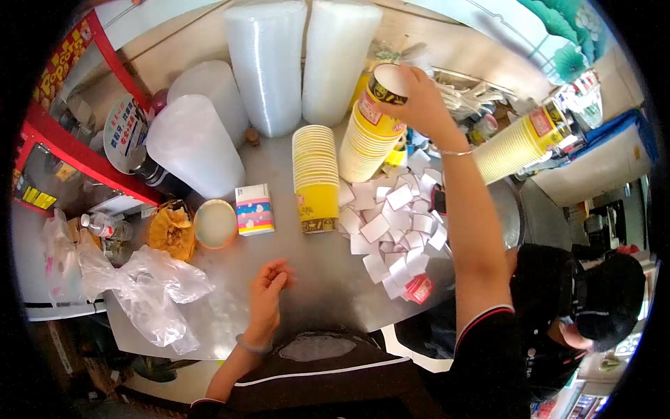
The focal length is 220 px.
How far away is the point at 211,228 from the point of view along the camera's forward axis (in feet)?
1.538

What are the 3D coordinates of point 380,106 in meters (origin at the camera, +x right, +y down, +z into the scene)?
(0.070, -0.171, 0.314)

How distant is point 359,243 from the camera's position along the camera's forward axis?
56.7 cm

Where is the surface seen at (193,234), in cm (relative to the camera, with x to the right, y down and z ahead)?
(-37.5, 5.9, 46.4)

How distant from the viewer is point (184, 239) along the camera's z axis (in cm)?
47.5

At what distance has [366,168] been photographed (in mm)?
562

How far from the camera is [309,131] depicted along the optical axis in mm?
510

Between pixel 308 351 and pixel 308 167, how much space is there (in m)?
0.395

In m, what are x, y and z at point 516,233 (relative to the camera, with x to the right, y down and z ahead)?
(0.794, 0.098, 0.697)

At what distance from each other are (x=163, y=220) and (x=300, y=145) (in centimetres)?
45.3

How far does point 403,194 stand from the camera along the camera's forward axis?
609mm

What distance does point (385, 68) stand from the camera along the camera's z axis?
11.66 inches

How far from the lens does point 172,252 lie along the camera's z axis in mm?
452

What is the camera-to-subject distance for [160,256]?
1.258ft
